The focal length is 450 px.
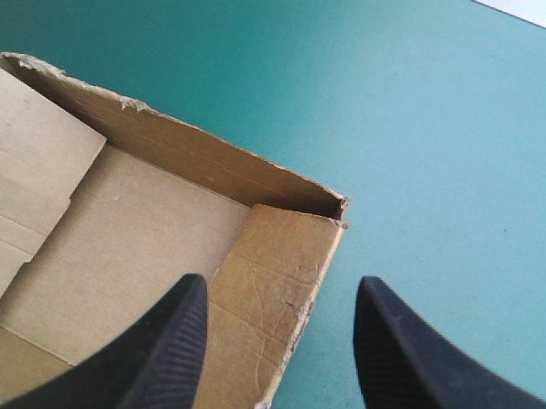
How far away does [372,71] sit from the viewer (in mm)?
428

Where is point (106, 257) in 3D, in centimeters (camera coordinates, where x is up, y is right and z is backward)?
(-4.3, -13.5, -37.3)

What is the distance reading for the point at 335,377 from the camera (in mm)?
366

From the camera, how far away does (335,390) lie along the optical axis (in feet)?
1.19

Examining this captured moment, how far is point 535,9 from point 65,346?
1.709 feet

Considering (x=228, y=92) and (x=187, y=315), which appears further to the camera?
(x=228, y=92)

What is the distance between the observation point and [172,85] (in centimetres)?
43.2

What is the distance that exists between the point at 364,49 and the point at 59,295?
347mm

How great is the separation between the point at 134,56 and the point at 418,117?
0.28 meters

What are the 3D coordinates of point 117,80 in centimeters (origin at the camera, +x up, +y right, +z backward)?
(12.0, -14.9, -43.4)

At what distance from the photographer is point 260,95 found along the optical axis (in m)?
0.43

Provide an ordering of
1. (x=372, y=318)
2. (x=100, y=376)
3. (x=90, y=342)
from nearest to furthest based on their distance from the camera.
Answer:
(x=100, y=376) < (x=372, y=318) < (x=90, y=342)

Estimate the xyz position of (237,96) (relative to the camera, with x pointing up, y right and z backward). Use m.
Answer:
(0.103, -0.033, -0.427)

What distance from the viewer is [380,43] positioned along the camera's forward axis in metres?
0.43

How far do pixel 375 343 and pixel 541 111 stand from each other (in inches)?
15.71

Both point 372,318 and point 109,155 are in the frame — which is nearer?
point 372,318

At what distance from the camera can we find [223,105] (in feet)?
1.39

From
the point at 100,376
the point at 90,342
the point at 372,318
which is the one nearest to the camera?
the point at 100,376

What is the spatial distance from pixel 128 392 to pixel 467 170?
389mm

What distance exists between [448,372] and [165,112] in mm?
389

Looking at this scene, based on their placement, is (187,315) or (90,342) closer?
(187,315)

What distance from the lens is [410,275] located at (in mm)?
382

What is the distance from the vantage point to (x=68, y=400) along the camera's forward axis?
66mm
